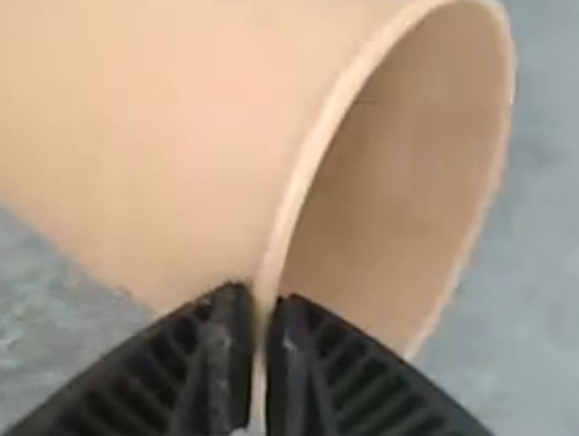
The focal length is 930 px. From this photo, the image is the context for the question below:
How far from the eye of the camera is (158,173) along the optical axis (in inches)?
6.04

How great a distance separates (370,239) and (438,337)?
0.388 ft

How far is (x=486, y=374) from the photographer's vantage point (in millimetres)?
338

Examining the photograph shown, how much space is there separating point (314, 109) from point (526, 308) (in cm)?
22.1

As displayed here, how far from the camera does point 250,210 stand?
0.14m

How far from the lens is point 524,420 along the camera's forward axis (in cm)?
35.4

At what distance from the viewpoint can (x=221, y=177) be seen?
144 millimetres

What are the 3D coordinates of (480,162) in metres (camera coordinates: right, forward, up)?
(0.042, 0.202, 0.012)

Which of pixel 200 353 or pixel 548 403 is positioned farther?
pixel 548 403

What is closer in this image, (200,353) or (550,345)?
(200,353)

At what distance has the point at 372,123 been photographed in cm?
21.2

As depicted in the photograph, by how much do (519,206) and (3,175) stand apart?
18.3 centimetres

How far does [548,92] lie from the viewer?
308 millimetres

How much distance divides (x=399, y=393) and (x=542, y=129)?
8.68 inches

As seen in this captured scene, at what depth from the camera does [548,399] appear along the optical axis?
35.6cm

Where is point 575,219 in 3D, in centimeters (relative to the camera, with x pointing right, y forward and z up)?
(10.3, 33.2, 0.0)

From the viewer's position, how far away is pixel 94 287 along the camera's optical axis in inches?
10.41

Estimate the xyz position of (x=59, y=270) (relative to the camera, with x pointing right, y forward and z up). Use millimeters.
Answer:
(-63, 259, -14)

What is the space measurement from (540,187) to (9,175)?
0.625 ft

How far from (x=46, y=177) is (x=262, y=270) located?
0.210ft
